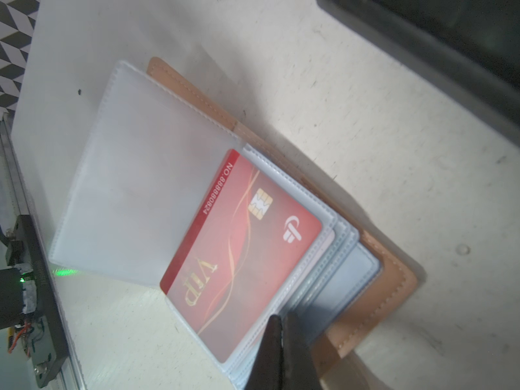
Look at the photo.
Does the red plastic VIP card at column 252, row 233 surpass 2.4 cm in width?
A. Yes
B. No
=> A. Yes
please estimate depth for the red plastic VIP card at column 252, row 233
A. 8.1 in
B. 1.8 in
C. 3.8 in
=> C. 3.8 in
